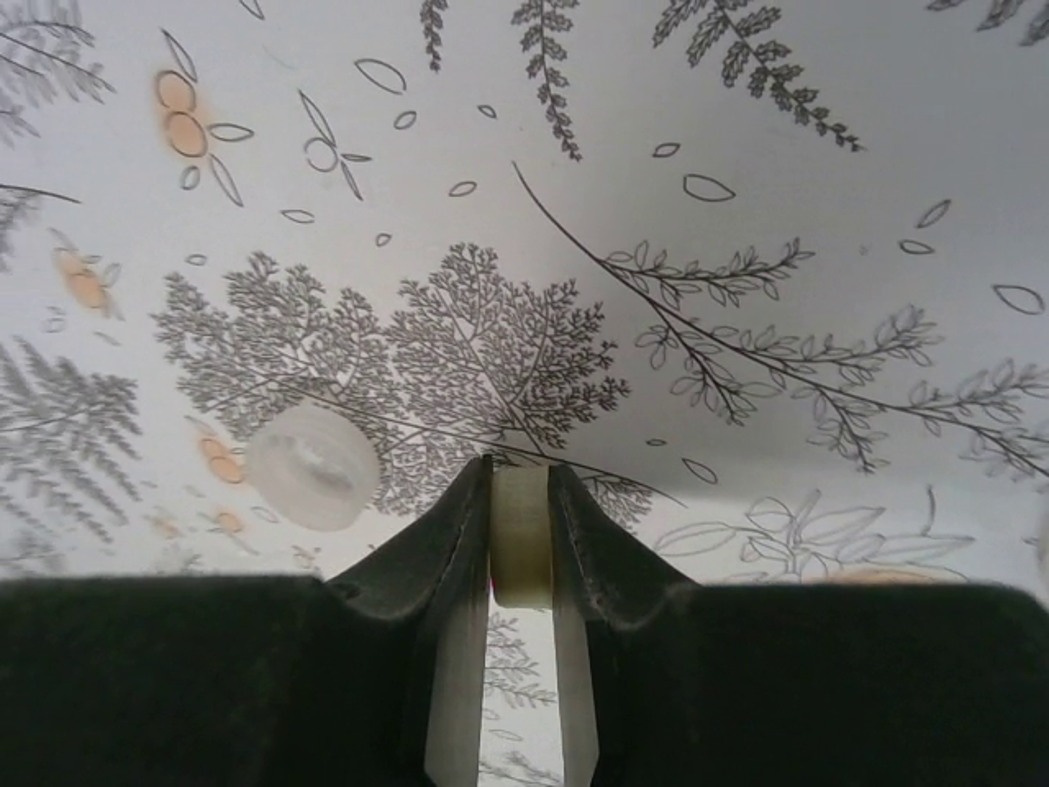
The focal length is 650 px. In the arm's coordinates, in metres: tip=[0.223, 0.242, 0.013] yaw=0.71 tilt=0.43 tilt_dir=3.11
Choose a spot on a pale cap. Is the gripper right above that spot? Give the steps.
Pale cap: pixel (523, 533)
Where the gripper would land: (520, 473)
Offset right in the image ≈ 0.007 m
Offset up in the image ≈ -0.001 m
Image right, in the arm's axes = (cos(yaw), sin(yaw)) = (cos(0.71), sin(0.71)) = (0.758, 0.652)
Image up, in the arm's axes = (-sin(yaw), cos(yaw)) = (-0.652, 0.758)
Move = offset right × image right + offset up × image up = 0.007 × (0.758, 0.652) + (-0.001) × (-0.652, 0.758) = (0.006, 0.004) m
Target = tip + move = (0.223, 0.242) + (0.006, 0.004) = (0.229, 0.246) m
Length of the move = √(0.006² + 0.004²) = 0.007 m
Lined up (within 0.02 m)? 0.007 < 0.02, so yes
